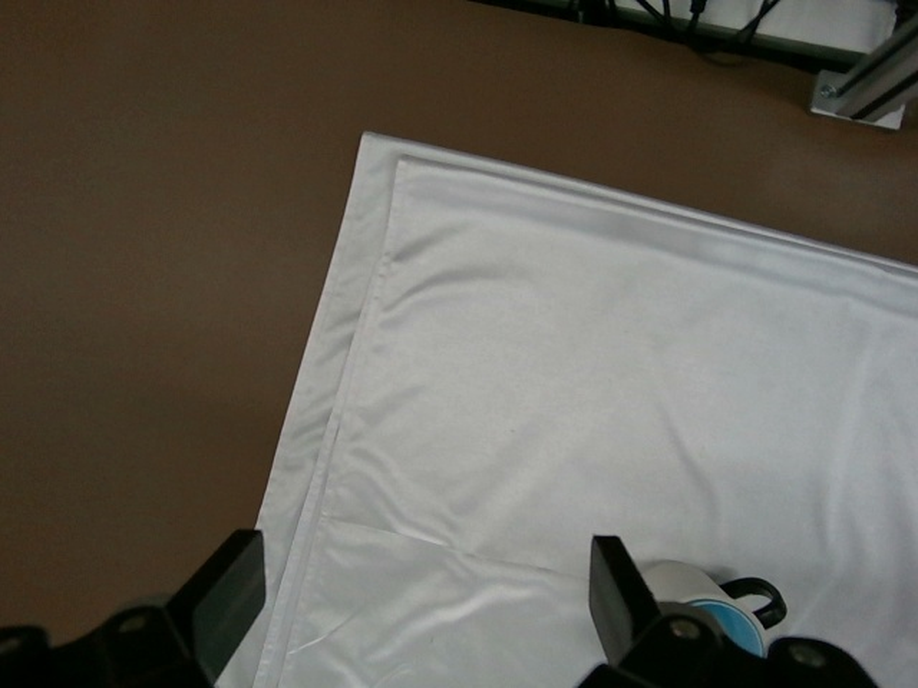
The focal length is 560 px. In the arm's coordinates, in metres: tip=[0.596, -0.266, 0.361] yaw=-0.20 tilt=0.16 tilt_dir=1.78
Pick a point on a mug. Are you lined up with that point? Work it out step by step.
Mug: at (686, 585)
Where the gripper would land: (478, 438)
Gap right in the image: about 0.172 m
Gap up in the image: about -0.117 m
Image right, in the arm's axes = (cos(yaw), sin(yaw)) = (cos(-0.20), sin(-0.20)) = (0.980, -0.199)
Image up, in the arm's axes = (-sin(yaw), cos(yaw)) = (0.199, 0.980)
Move = gap right * image right + gap up * image up = 0.172 * (0.980, -0.199) + (-0.117) * (0.199, 0.980) = (0.145, -0.149) m
New position = tip + move = (0.596, -0.266) + (0.145, -0.149) = (0.741, -0.415) m
Distance to move = sqrt(0.145^2 + (-0.149)^2) = 0.208 m
Lined up (within 0.02 m)? 0.208 >= 0.02, so no
